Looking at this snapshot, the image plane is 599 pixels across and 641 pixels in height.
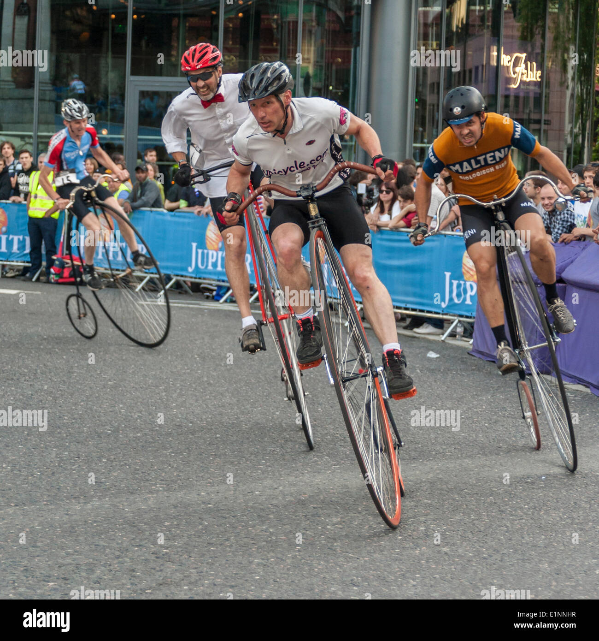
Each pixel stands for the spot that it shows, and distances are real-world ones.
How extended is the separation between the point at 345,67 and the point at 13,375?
15588 mm

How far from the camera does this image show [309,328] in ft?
18.1

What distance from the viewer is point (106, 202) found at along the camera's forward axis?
9766 millimetres

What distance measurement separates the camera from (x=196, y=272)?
14859mm

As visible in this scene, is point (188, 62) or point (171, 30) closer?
point (188, 62)

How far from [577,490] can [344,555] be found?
6.03 ft

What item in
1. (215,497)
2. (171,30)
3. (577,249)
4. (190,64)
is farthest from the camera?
(171,30)

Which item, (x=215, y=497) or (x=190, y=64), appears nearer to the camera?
(x=215, y=497)

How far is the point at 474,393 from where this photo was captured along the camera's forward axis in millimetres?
8477

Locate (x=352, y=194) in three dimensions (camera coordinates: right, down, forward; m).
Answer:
(0.32, -0.76, 5.70)

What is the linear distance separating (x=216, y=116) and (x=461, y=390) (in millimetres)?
3360

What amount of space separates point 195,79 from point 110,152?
1628 centimetres

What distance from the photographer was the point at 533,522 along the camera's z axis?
4.98 meters

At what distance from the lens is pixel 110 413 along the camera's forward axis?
733 centimetres

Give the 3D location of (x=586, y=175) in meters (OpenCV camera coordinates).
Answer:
(3.68, -1.86, 12.05)

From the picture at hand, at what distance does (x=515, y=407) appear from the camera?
791 cm

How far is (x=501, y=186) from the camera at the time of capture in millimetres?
6375

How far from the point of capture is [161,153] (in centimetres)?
2258

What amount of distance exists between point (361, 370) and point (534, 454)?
208cm

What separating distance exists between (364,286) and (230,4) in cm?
1883

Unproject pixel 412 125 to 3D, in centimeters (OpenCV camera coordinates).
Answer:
(264, -457, 2200)

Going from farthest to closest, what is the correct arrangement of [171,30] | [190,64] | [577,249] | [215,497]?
[171,30] > [577,249] > [190,64] > [215,497]

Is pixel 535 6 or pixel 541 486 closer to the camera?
pixel 541 486
